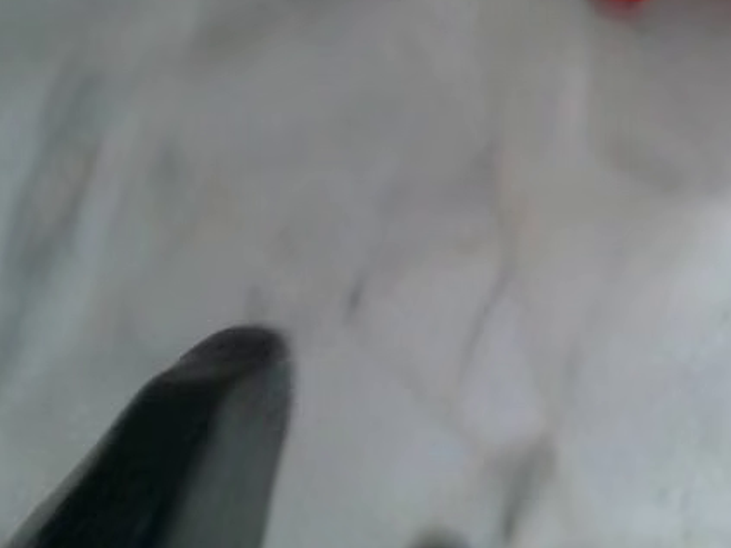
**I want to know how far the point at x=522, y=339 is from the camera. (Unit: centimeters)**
66.3 centimeters

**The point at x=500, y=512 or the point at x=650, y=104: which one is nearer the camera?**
The point at x=500, y=512

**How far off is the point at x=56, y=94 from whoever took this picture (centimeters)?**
87.2 centimeters

